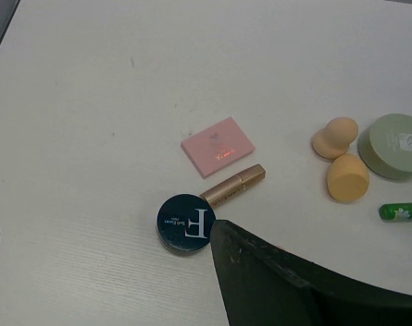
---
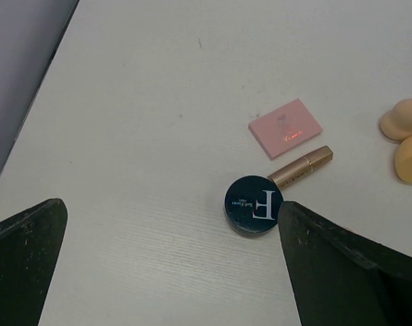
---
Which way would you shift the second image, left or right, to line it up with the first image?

left

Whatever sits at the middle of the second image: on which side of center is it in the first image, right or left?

left

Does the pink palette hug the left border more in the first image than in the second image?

yes

